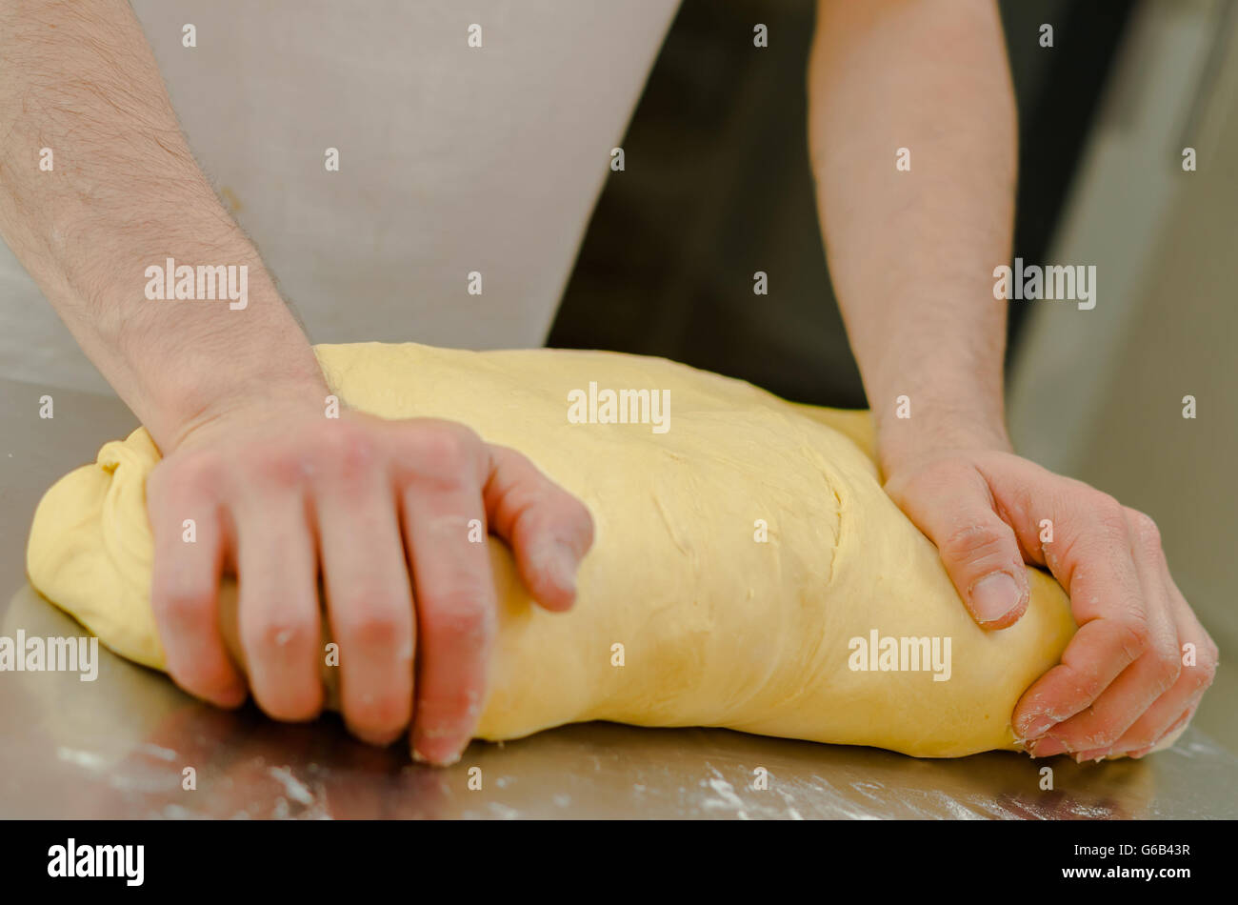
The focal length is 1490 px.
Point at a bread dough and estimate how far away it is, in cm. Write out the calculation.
Pixel: (644, 558)
Opposite edges: (65, 476), (1068, 625)
Apparent size = sqrt((1068 - 65)**2 + (625 - 476)**2) = 1014 px
Real size ~ 30.0 cm
Depth = focal length * real size / apparent size = 1490 * 30.0 / 1014 = 44.1 cm
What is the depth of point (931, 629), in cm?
45.5
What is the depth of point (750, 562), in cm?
42.8
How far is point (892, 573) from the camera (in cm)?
45.8
